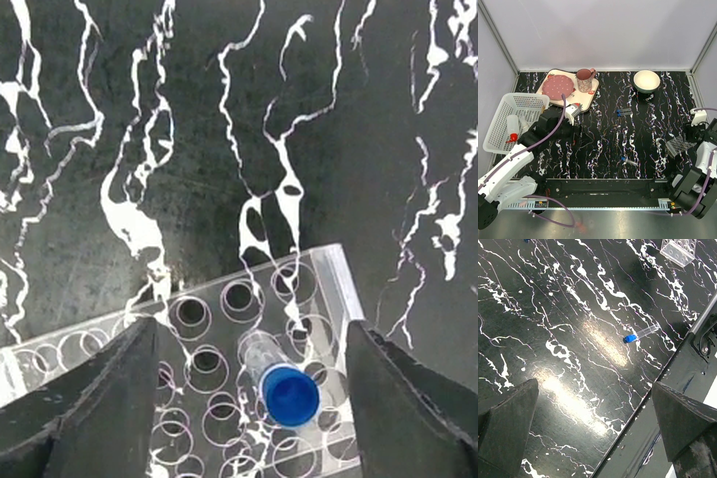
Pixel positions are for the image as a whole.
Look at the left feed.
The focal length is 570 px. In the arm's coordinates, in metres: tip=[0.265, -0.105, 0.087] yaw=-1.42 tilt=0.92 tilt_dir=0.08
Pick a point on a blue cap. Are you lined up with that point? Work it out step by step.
Blue cap: at (289, 395)
Spot straight below the gripper: (234, 316)
Gap right in the picture: about 0.009 m
Gap up in the picture: about -0.015 m
Picture right, in the arm's axes = (cos(yaw), sin(yaw)) = (cos(-1.42), sin(-1.42)) = (0.150, -0.989)
Picture up, in the arm's axes = (-sin(yaw), cos(yaw)) = (0.989, 0.150)
Move = gap right * picture right + gap up * picture up = 0.009 * (0.150, -0.989) + (-0.015) * (0.989, 0.150) = (-0.013, -0.011) m
New position = tip + move = (0.265, -0.105) + (-0.013, -0.011) = (0.252, -0.116) m
Length of the move = sqrt((-0.013)^2 + (-0.011)^2) = 0.017 m
Lined up (within 0.02 m)? 0.017 < 0.02, so yes
